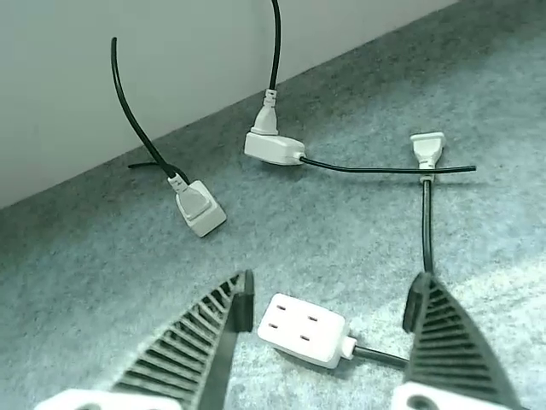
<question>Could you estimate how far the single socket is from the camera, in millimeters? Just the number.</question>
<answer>312</answer>
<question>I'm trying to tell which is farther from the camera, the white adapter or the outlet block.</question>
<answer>white adapter</answer>
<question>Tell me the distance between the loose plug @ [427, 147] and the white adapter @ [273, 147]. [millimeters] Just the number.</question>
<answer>119</answer>
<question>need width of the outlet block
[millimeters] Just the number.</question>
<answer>31</answer>
